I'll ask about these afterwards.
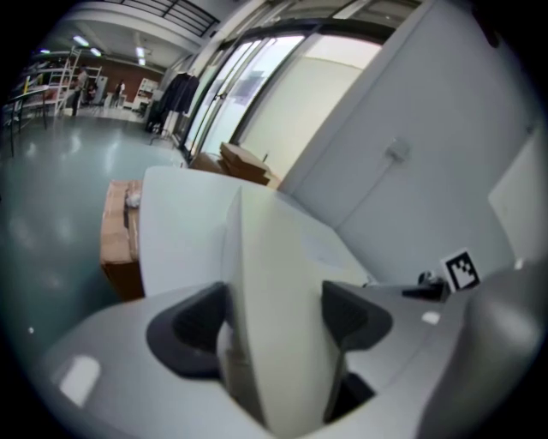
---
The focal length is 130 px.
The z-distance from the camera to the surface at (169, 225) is 14.6 cm.
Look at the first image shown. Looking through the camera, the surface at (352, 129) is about 48.2 cm away.
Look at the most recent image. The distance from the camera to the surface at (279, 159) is 105.8 cm.
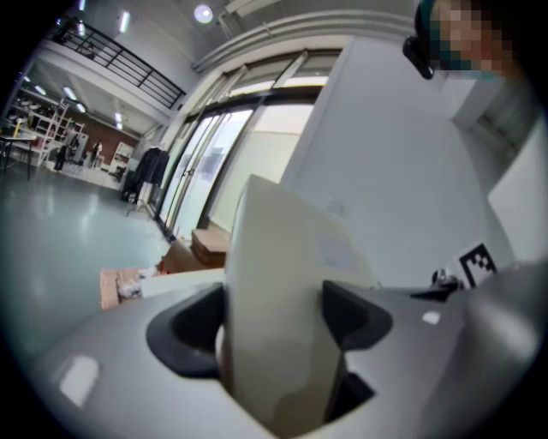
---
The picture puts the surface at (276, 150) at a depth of 126.6 cm.
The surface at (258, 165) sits 132.4 cm from the camera.
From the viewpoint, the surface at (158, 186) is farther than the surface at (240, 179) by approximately 64.4 cm.
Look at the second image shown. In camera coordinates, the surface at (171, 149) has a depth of 245.1 cm.
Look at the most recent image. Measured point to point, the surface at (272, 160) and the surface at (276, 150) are 12.8 cm apart.
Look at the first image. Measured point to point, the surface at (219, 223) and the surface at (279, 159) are 101.0 cm apart.
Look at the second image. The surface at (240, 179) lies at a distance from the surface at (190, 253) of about 98.6 cm.
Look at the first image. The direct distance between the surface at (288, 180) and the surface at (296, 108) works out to 82.1 cm.
